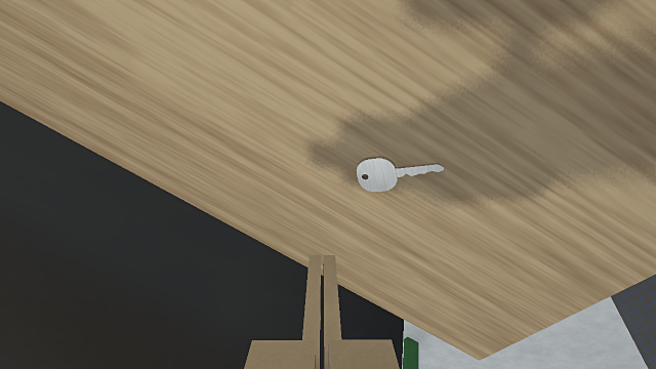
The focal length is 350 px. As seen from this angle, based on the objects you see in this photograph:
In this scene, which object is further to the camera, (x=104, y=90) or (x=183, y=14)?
(x=104, y=90)

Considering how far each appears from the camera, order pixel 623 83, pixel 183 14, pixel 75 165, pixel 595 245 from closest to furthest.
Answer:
pixel 623 83, pixel 183 14, pixel 595 245, pixel 75 165

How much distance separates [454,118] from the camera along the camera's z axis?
0.184 metres

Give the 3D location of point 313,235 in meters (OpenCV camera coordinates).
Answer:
(-0.011, 0.037, 0.256)

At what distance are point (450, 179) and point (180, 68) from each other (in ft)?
0.553

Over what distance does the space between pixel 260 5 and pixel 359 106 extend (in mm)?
70

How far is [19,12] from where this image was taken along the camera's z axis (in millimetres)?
203

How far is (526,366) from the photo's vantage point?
69.04 inches

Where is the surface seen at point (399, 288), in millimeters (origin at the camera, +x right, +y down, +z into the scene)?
(55, 80, 269)

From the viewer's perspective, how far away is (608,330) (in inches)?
58.82

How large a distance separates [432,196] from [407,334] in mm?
1808

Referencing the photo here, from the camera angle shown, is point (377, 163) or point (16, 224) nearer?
point (377, 163)

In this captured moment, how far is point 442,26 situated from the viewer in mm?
160

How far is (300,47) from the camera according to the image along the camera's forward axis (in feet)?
0.590

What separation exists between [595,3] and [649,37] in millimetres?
28

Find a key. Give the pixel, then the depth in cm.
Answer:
(387, 172), 20.8 cm

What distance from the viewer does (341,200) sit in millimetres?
231

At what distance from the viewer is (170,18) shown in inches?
7.31
